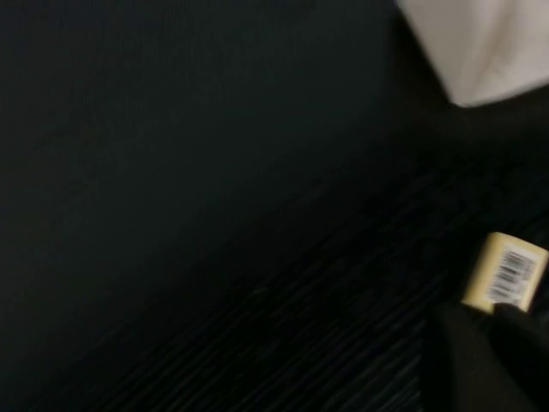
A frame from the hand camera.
Between the point at 316,192 and the point at 304,280, what's the distance (cm)? Answer in JSON.
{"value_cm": 4}
Range to the point at 446,135 (cm)? Answer in JSON.
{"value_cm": 26}
Find the depth of the point at 153,252. I need it in cm. Answer in JSON.
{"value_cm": 26}
Tell me the distance from the viewpoint to the point at 61,335. I need it in cm. Answer in JSON.
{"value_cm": 26}
What's the range from the camera to the point at 158,83 (cm)? Answer in JSON.
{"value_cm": 28}
